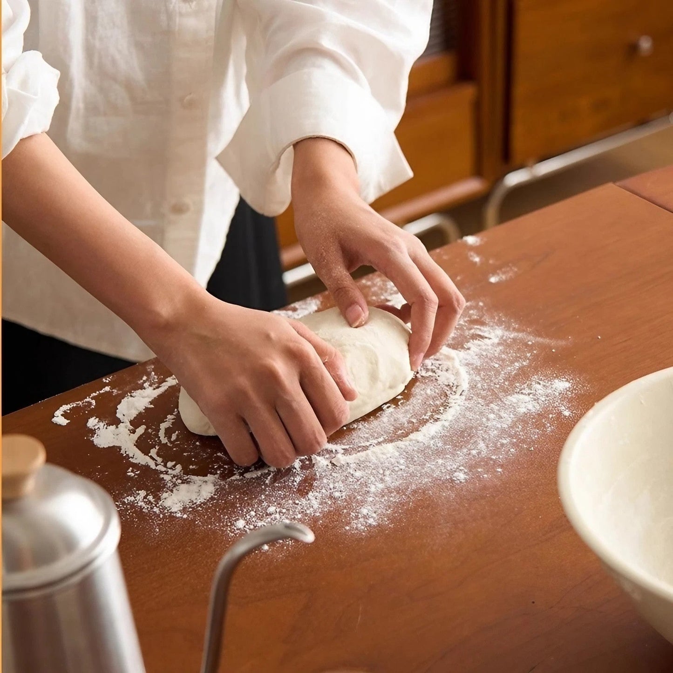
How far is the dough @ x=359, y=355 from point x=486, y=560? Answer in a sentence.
The distance from the dough @ x=359, y=355 to point x=486, y=560 is 0.232 m.
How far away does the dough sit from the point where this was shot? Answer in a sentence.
The image puts the dough at a depth of 1.023 m.
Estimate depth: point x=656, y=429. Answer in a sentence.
The camera sees point x=656, y=429 at a depth of 0.808 m.
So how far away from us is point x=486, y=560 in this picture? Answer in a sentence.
Point x=486, y=560 appears at a camera distance of 0.846 m.
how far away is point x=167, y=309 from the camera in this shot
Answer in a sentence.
The estimated depth of point x=167, y=309 from the camera is 0.945 m.
